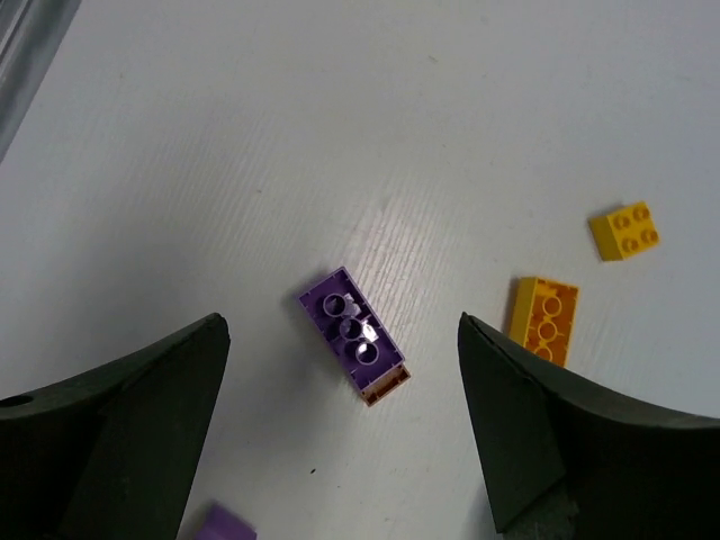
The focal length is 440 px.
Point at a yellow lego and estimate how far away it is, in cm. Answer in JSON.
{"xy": [623, 228], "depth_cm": 28.7}
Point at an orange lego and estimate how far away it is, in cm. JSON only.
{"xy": [545, 320], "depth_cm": 27.7}
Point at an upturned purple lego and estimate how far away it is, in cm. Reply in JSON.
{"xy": [351, 332], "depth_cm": 24.8}
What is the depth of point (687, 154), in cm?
32.3
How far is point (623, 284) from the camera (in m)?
0.31
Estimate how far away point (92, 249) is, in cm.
25.1
